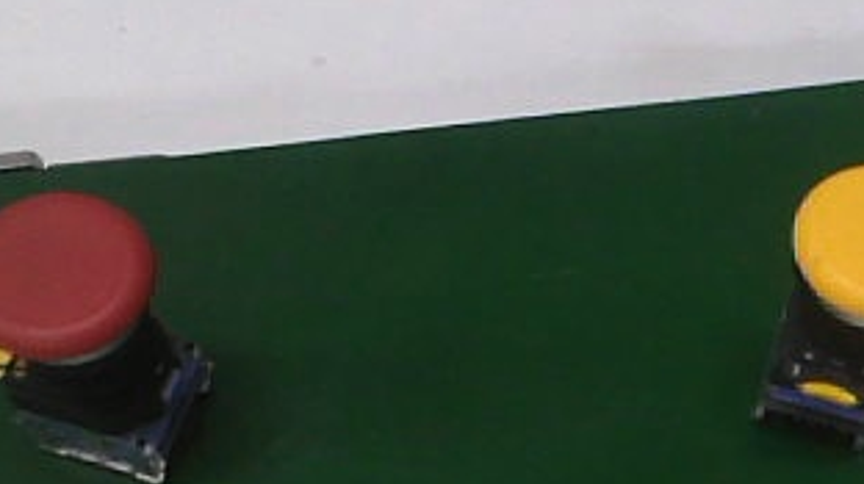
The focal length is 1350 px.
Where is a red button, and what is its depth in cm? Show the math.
Pixel: (56, 275)
Edge pixels: (20, 203), (94, 352)
Apparent span = sqrt((94 - 20)^2 + (352 - 203)^2) = 166 px
Real span: about 3.4 cm
Distance from the camera = focal length * real span / apparent span = 1350 * 3.4 / 166 = 27.7 cm
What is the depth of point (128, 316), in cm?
26.9
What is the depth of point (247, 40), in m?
0.478
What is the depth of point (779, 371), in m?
0.319
